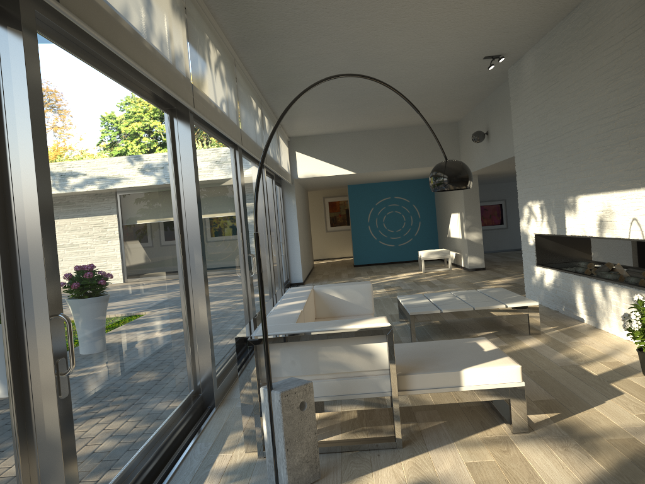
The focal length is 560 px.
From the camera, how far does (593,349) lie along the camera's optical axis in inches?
181

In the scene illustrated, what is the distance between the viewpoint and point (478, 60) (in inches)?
269

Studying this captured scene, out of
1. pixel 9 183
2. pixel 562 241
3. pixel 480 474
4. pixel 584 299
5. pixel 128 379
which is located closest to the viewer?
pixel 9 183

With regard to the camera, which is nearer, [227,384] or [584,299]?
[227,384]

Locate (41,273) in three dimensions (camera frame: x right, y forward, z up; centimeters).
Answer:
(-101, 200, -14)

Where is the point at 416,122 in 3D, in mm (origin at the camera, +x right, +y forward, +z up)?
(1850, 10973, 2204)

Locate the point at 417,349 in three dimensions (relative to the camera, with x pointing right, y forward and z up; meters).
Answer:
(0.61, 3.57, -0.73)

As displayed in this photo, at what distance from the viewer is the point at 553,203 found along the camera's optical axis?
20.4ft

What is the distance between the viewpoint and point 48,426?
2.01 meters

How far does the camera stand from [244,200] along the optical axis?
18.9 feet

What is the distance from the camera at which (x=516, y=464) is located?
2.67 meters

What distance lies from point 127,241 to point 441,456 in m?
1.95

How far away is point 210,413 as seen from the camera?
12.4 feet

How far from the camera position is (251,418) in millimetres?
3065

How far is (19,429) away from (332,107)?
24.6ft

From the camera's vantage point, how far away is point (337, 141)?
11.5m

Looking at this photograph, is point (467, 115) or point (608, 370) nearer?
point (608, 370)

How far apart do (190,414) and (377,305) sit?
461 cm

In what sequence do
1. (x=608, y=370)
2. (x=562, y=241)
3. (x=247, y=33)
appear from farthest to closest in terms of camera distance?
(x=562, y=241) → (x=247, y=33) → (x=608, y=370)

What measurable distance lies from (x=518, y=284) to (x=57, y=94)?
794 cm

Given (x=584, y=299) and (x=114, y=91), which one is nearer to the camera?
(x=114, y=91)

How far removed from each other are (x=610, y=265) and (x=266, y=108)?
5005 mm

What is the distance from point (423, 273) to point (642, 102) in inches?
303
